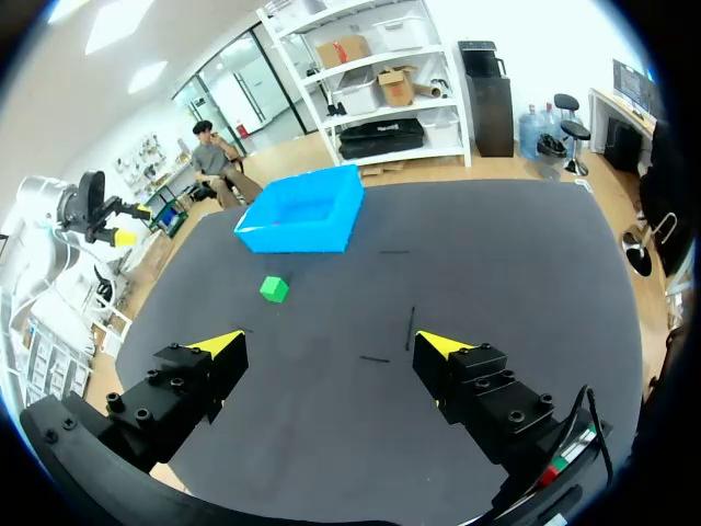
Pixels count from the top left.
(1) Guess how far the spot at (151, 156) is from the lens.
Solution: 2768 mm
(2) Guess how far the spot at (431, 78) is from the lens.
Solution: 1353 mm
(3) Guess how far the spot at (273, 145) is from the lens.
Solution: 3738 mm
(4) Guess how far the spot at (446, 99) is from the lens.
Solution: 1186 mm
